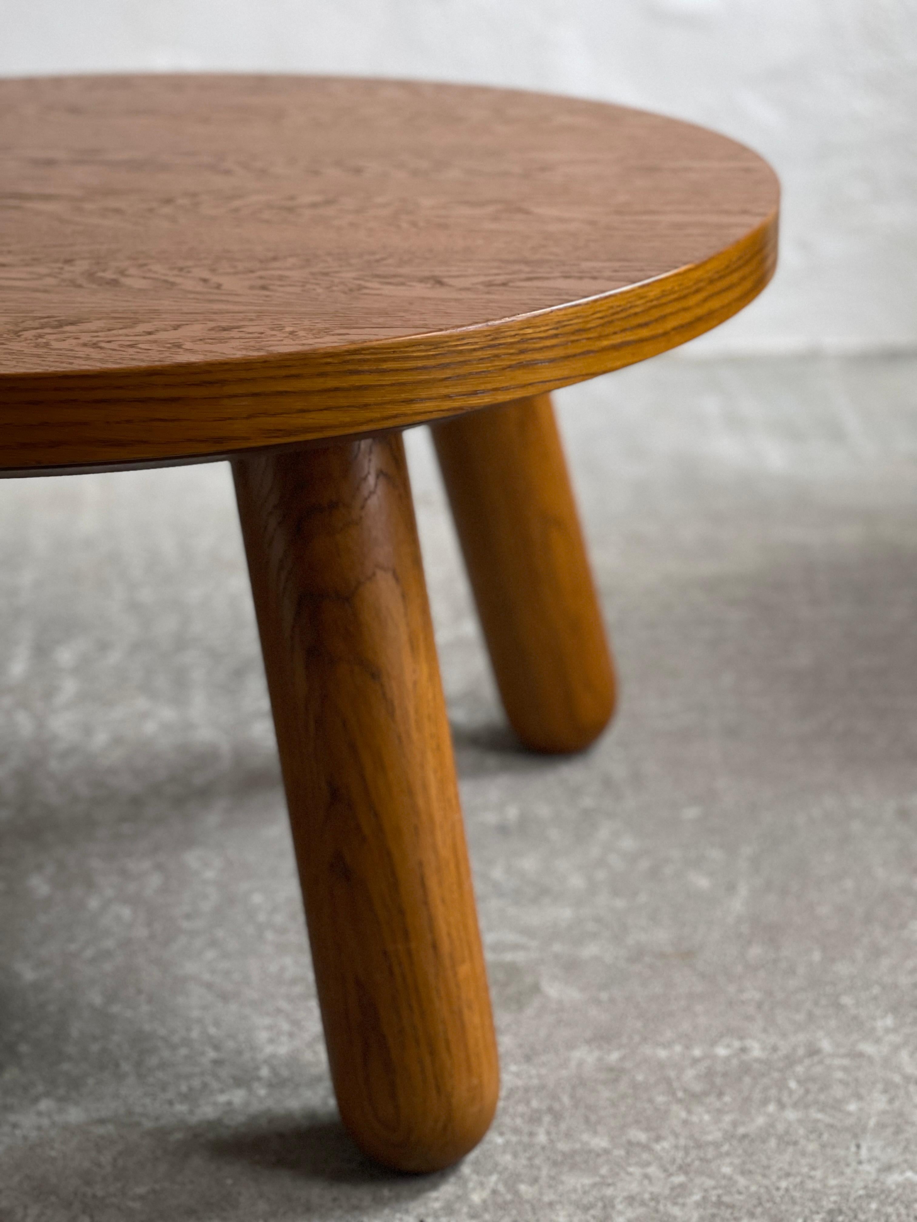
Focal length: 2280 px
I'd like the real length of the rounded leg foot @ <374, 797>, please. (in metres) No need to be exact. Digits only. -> 0.35
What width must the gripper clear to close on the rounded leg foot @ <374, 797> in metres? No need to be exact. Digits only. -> 0.08
